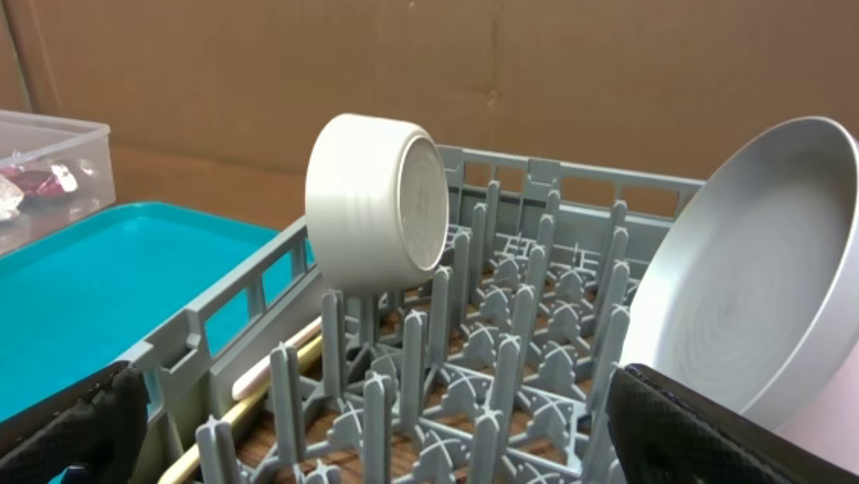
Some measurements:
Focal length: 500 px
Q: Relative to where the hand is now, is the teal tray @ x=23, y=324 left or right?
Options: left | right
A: left
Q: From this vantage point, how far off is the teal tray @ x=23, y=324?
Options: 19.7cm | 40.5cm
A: 40.5cm
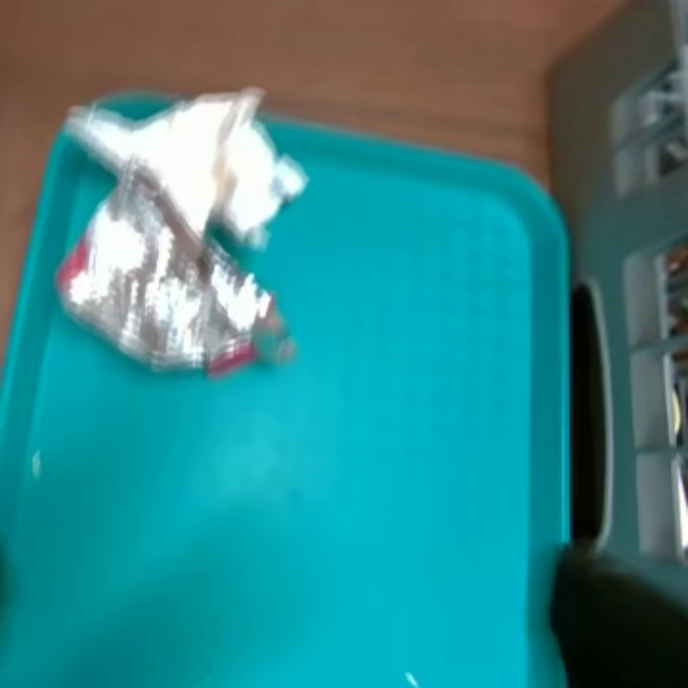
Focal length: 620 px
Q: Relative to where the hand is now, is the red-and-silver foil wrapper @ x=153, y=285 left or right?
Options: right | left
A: left
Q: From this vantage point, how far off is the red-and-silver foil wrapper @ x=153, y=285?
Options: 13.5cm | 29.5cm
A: 29.5cm
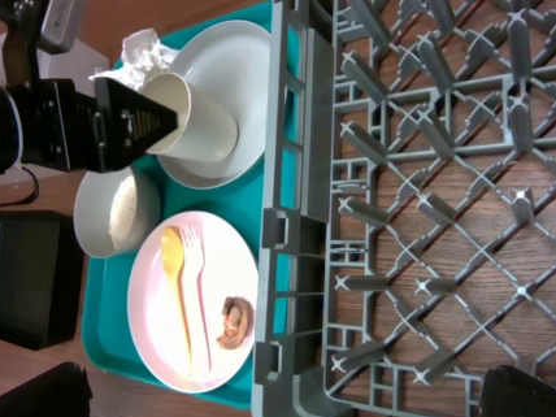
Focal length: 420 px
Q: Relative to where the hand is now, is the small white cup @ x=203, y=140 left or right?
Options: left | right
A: left
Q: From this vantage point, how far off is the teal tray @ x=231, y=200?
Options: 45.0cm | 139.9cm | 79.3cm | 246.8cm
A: 45.0cm
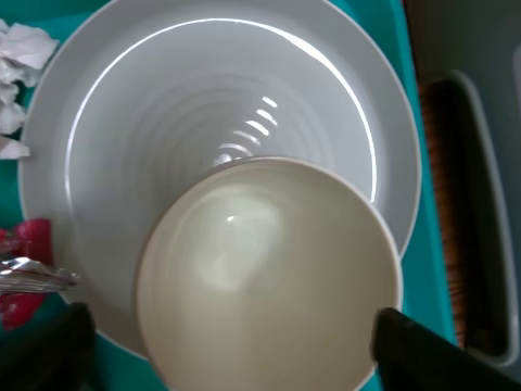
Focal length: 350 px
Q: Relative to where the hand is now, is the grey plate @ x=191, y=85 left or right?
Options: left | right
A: left
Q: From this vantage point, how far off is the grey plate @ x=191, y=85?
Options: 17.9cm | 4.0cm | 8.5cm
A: 17.9cm
